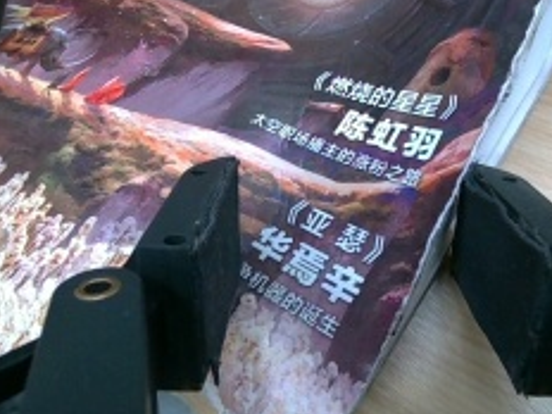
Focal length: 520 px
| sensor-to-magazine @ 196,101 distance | 122mm |
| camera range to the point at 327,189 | 97mm |
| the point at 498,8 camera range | 106mm |
